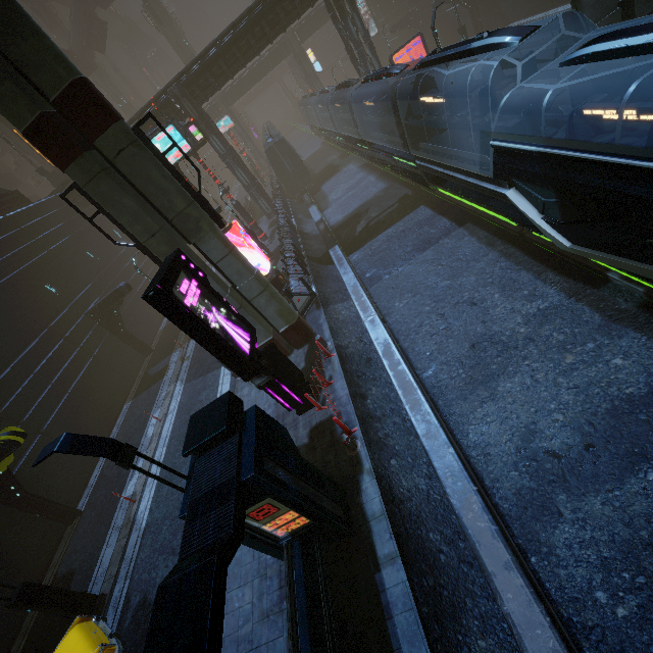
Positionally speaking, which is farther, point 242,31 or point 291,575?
point 242,31

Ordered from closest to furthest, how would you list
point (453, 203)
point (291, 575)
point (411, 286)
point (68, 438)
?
point (68, 438) < point (291, 575) < point (411, 286) < point (453, 203)

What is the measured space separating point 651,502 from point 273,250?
2261 cm

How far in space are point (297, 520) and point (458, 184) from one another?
12.2m

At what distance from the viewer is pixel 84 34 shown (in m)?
46.5

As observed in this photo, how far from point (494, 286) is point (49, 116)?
13731 mm

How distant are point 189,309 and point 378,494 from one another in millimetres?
6165

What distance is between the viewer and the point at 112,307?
22.2 m

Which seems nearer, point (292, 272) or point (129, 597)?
point (129, 597)

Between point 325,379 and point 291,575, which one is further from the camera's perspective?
point 325,379

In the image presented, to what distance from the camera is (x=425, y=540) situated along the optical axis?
7055 millimetres

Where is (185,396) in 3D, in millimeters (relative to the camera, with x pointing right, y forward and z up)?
(-7202, 16641, -3562)

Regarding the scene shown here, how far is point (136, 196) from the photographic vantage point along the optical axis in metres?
9.88

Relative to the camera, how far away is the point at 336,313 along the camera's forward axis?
14836mm

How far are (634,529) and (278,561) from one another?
23.9 ft

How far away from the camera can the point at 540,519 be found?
6.55 metres

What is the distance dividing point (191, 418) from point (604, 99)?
11.8 meters

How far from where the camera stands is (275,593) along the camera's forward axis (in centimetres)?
745

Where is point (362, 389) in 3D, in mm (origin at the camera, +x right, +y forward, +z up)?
(1200, 10820, -2080)

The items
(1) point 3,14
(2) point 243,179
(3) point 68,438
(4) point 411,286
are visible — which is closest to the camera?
(3) point 68,438

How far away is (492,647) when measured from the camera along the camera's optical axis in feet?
18.5

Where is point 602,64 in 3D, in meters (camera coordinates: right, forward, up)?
(6.58, 7.79, 6.24)

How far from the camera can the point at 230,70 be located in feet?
80.7
